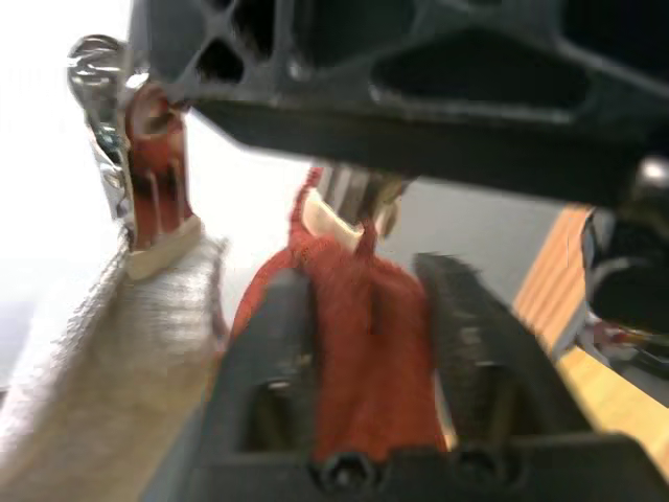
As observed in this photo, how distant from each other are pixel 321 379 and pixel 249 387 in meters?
0.023

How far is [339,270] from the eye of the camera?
0.286ft

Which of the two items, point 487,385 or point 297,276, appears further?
point 297,276

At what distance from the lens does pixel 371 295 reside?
87mm

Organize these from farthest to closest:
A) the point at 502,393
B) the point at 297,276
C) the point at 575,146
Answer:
the point at 297,276 → the point at 502,393 → the point at 575,146

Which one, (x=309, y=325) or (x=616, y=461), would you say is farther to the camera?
(x=309, y=325)

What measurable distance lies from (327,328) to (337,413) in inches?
0.72

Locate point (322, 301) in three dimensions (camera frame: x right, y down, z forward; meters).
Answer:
(-0.003, 0.011, 0.085)

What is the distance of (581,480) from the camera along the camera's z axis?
1.75 inches

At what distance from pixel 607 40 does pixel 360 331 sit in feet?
0.205

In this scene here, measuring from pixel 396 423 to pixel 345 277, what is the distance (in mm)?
32

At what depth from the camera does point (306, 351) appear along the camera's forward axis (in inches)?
2.69

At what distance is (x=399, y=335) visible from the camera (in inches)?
3.40

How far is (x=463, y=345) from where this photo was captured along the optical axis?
69mm

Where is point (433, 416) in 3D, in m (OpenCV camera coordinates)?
(0.020, 0.035, 0.087)

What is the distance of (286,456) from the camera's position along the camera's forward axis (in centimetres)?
5.2

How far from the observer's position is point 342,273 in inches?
3.41

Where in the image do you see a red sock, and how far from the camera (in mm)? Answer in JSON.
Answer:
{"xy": [360, 356], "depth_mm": 85}
